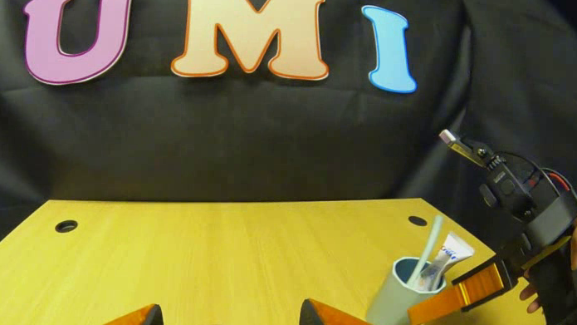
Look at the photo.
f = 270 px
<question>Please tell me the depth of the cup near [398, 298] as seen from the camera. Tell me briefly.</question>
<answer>Approximately 25.4 centimeters.</answer>
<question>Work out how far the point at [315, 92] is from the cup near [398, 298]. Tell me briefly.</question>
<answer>Best guess: 49.6 centimeters.</answer>
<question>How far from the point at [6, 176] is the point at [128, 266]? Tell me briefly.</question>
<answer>Looks like 44.3 centimeters.</answer>
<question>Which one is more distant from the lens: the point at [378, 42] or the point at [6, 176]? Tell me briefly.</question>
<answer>The point at [378, 42] is farther.</answer>
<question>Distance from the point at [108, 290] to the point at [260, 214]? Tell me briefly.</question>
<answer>Roughly 36.4 centimeters.</answer>
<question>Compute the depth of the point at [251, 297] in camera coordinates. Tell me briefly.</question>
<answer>The point at [251, 297] sits about 30.9 centimeters away.</answer>
